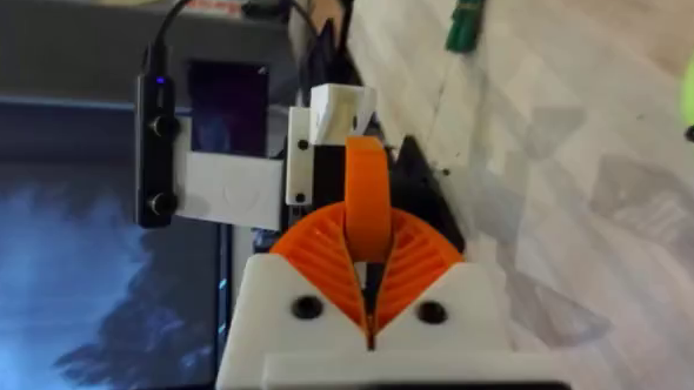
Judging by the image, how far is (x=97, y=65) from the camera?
2773 millimetres

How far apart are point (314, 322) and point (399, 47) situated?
0.577 m

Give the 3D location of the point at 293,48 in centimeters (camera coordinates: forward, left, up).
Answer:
(263.8, 32.5, 89.6)

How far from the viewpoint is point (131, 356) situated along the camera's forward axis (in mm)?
2545

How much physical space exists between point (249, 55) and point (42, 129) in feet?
4.216

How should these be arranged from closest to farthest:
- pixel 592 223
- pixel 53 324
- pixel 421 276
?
pixel 421 276 → pixel 592 223 → pixel 53 324

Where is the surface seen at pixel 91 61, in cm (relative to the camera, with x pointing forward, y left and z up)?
(276.2, 161.4, 84.5)

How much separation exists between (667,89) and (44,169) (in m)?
3.006

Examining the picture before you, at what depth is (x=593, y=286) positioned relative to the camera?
0.287m

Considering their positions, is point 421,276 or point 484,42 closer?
point 421,276

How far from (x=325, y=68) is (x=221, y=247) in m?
2.073

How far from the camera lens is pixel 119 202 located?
2.647 metres

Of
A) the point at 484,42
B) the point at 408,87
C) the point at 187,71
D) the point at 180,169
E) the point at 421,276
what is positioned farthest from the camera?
the point at 187,71

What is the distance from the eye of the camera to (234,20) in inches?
115.88

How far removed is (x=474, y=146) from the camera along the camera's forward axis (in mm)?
436

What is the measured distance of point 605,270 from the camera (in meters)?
0.278

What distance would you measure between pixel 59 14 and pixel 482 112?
3.153 metres

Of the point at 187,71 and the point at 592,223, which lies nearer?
the point at 592,223

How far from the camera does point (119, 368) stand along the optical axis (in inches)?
99.06

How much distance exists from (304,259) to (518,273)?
260 millimetres

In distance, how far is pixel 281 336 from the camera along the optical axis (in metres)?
0.130

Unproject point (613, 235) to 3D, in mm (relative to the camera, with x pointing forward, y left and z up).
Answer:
(272, -172, -26)

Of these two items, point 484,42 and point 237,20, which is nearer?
point 484,42
